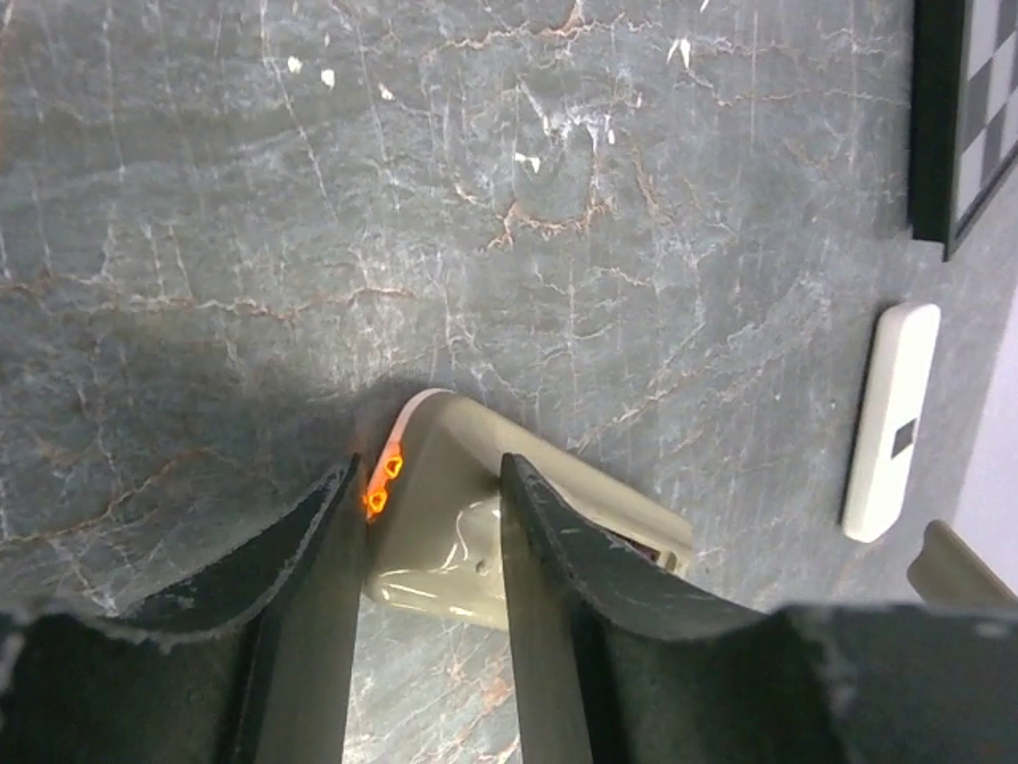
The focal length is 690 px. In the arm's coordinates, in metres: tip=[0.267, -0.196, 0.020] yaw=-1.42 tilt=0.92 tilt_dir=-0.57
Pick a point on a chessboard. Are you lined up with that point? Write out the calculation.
Chessboard: pixel (1001, 48)
Going straight down, the gripper lands at: (425, 468)
Gap right in the image ≈ 0.360 m
Gap up in the image ≈ 0.133 m
Image right, in the arm's axes = (cos(yaw), sin(yaw)) = (cos(-1.42), sin(-1.42)) = (0.150, -0.989)
Image up, in the arm's axes = (-sin(yaw), cos(yaw)) = (0.989, 0.150)
Move = gap right · image right + gap up · image up = 0.360 · (0.150, -0.989) + 0.133 · (0.989, 0.150) = (0.186, -0.336) m
Goal = tip + move = (0.267, -0.196) + (0.186, -0.336) = (0.453, -0.532) m
Length of the move = √(0.186² + (-0.336)²) = 0.384 m
Lined up (within 0.02 m)? 0.384 ≥ 0.02, so no
